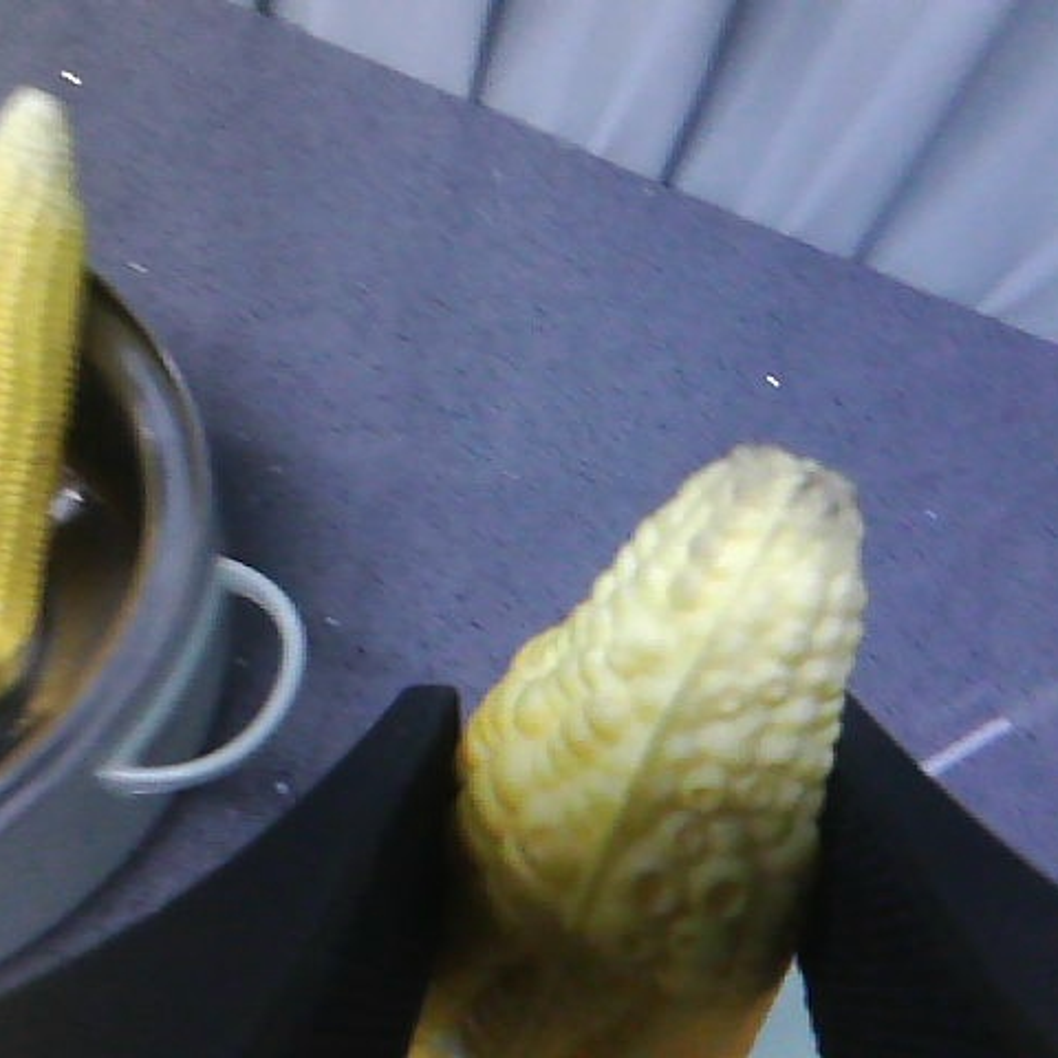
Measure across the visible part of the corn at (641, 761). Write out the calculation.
Actual span ~ 3.4 cm
Endpoints: (469, 727), (821, 798)
Span in the image = sqrt((821 - 469)**2 + (798 - 727)**2) = 359 px
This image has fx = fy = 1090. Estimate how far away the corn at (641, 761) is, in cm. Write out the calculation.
Distance = focal length * actual span / span in the image = 1090 * 3.4 / 359 = 10.3 cm
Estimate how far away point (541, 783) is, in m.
0.097
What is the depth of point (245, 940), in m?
0.070
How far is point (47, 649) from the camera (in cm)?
38.8
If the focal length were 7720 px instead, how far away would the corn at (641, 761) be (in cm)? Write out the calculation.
Distance = focal length * actual span / span in the image = 7720 * 3.4 / 359 = 73.1 cm
